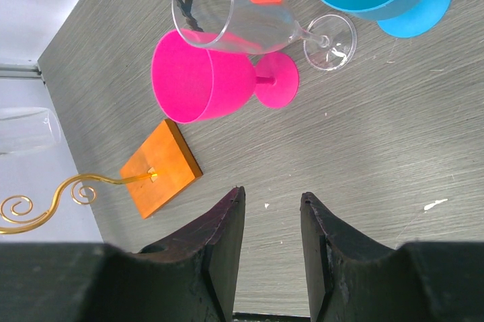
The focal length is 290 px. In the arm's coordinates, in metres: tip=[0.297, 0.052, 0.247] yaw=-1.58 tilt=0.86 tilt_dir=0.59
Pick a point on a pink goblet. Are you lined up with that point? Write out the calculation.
Pink goblet: pixel (191, 86)
Spot straight below the gripper: (383, 143)
Gap right in the picture ≈ -0.166 m
Gap up in the picture ≈ 0.061 m
Picture right, in the arm's axes = (cos(yaw), sin(yaw)) = (cos(-1.58), sin(-1.58)) = (-0.009, -1.000)
Picture up, in the arm's axes = (-sin(yaw), cos(yaw)) = (1.000, -0.009)
Move = gap right · picture right + gap up · picture up = -0.166 · (-0.009, -1.000) + 0.061 · (1.000, -0.009) = (0.062, 0.165) m
New position = tip + move = (0.297, 0.052) + (0.062, 0.165) = (0.359, 0.217) m
Length of the move = √(0.062² + 0.165²) = 0.176 m
Lined up (within 0.02 m)? 0.176 ≥ 0.02, so no
